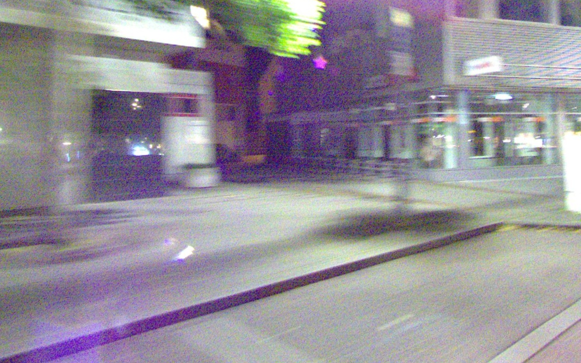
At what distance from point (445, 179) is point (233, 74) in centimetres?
2570

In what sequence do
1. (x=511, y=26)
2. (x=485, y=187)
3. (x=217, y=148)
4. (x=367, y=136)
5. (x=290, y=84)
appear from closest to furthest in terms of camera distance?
(x=485, y=187), (x=511, y=26), (x=367, y=136), (x=290, y=84), (x=217, y=148)

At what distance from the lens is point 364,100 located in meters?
20.9

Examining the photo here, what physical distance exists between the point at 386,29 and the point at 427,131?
4.01 m

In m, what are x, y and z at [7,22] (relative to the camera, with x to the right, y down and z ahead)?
(-4.82, -2.59, 7.70)

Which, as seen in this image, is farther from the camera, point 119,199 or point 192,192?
point 192,192

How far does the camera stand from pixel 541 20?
15878mm

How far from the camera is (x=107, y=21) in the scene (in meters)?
8.92

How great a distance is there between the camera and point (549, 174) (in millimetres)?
18283

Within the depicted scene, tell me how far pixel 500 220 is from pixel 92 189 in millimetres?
7456

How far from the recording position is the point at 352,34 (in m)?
22.0

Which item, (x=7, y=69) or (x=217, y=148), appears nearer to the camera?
(x=7, y=69)

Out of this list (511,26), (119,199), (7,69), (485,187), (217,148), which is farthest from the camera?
(217,148)

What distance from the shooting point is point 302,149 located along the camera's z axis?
28251 millimetres

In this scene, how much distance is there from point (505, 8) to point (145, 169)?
14.8 metres

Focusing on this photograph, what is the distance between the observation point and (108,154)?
9.91 m

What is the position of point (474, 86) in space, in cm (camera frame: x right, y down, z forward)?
(606, -306, 1683)

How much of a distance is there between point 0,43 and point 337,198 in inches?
285

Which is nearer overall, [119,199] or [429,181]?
[119,199]

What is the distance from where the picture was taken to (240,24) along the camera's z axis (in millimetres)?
8872

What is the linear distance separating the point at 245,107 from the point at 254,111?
6066 millimetres

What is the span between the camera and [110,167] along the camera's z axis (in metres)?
9.99

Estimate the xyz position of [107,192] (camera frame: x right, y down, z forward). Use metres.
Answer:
(-3.82, 0.23, 9.97)
